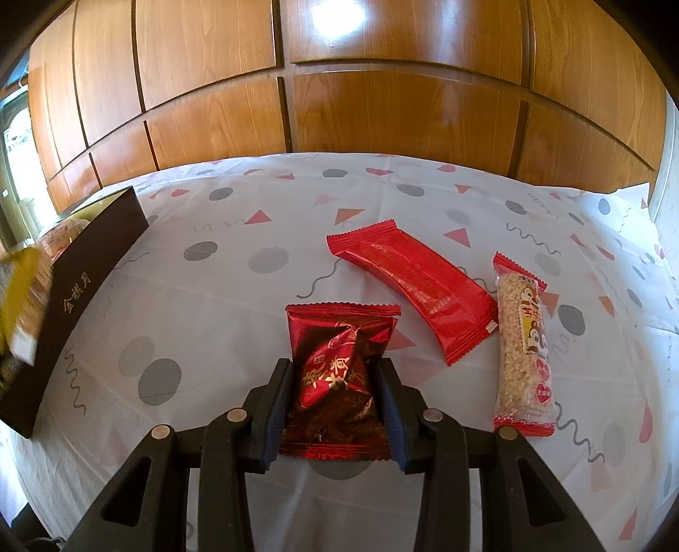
Range to point <418, 398>?
Answer:
9.0 cm
Of the two, point <449, 117> and point <372, 492>, which is closest to the camera?
Answer:
point <372, 492>
Distance of point <221, 205> from the lens?
Answer:
25.8 cm
How far back from the lens is point <260, 179>?
Answer:
30.0 cm
Guess how far point <526, 405> is from the lens.
Answer:
8.1 cm
What's the depth to point <174, 373>?
Answer:
12.2 cm
